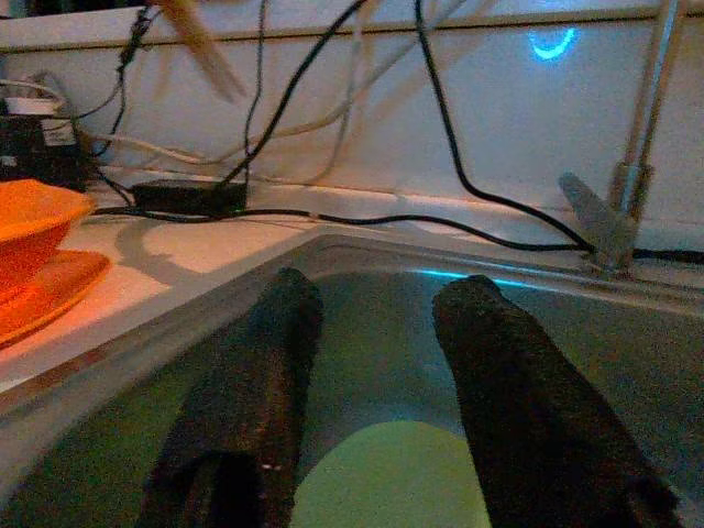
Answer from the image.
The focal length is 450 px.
Is pixel <243, 304> farther from the camera than pixel <490, 234>?
No
i need the depth for pixel <273, 361>
(in inches)
2.6
Check which of pixel <149, 17> and pixel <612, 194> is farther from the camera.
pixel <149, 17>
what is distance of pixel <163, 154> to the camera
(in inches)
22.4
How far off is pixel <416, 455> from pixel <490, 234> in inches?
8.1
